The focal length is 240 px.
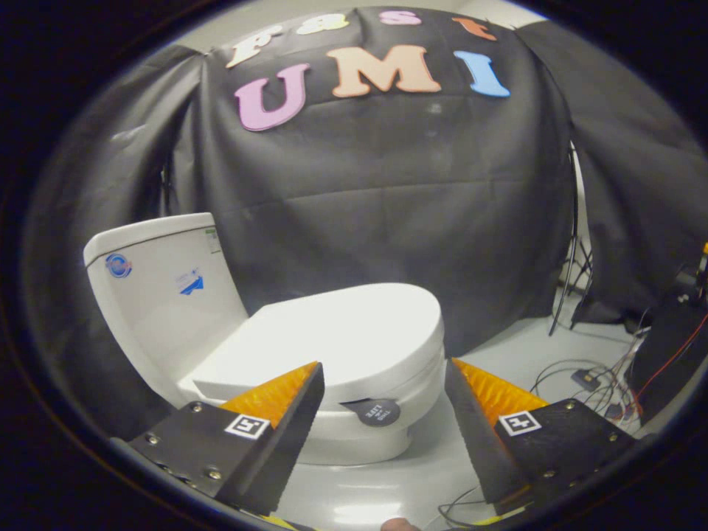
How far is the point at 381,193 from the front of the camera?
0.72 m

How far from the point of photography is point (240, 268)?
862 millimetres

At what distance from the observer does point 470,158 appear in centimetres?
63.3

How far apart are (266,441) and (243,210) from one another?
2.894 ft

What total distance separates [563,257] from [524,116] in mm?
684

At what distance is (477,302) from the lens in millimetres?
765

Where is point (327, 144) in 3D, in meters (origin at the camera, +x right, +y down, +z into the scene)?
(-0.101, -0.454, 0.699)

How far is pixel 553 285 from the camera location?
2.657ft

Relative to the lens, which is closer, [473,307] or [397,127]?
[397,127]

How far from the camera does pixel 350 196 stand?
0.73m

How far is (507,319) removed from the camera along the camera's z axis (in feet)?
2.68

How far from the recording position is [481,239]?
690 millimetres

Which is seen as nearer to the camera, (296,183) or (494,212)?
(494,212)

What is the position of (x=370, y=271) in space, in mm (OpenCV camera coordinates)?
(53, 23, 783)

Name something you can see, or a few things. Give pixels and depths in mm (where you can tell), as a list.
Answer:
- toilet lid [344, 335]
- floor [514, 347]: 763 mm
- tank [160, 296]
- bowl [381, 428]

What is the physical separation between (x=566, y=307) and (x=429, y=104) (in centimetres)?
128.0

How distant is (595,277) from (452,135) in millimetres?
901
